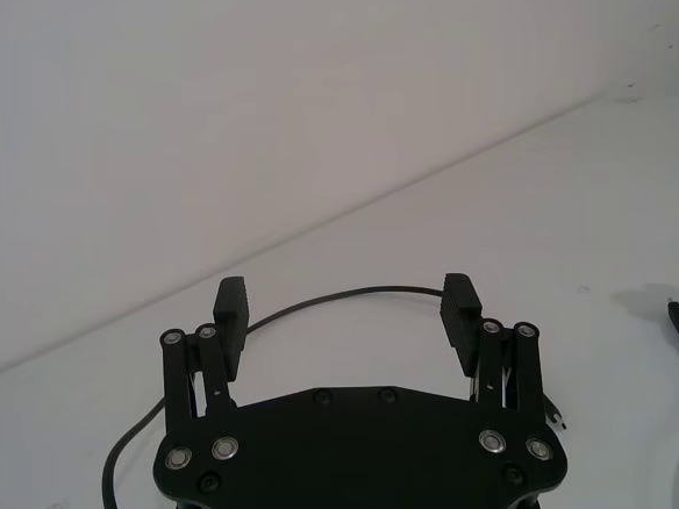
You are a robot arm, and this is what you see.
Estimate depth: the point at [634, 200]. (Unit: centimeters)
43.1 cm
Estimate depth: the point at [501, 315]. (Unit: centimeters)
34.1 cm
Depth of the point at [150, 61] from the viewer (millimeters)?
378 mm
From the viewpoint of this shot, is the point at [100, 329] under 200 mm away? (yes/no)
no
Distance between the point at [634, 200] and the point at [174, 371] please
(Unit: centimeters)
44.7 cm
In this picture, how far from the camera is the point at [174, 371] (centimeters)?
13.7 cm
